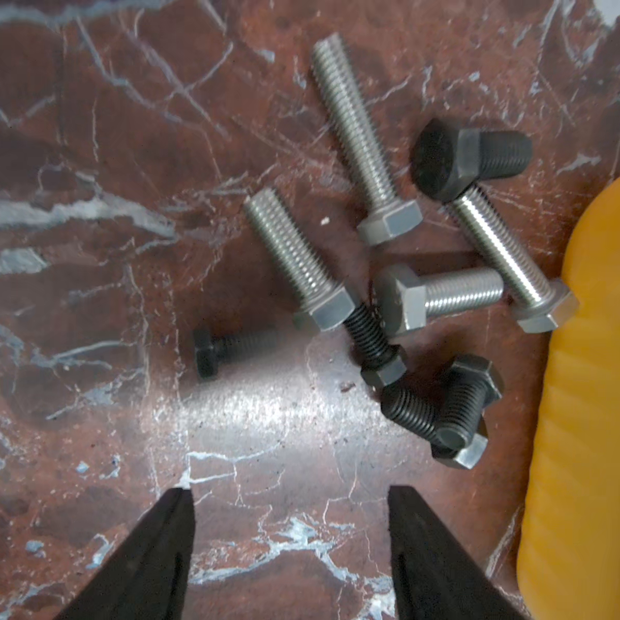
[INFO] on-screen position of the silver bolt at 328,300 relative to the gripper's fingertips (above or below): above
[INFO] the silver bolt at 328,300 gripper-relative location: right: 1.3 cm, up: 3.7 cm, forward: 4.4 cm
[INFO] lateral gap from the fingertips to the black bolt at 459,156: right: 5.6 cm
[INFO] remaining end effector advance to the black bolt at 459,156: 6.1 cm
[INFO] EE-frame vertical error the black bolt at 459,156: up: 7.8 cm
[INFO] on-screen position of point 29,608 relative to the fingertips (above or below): below
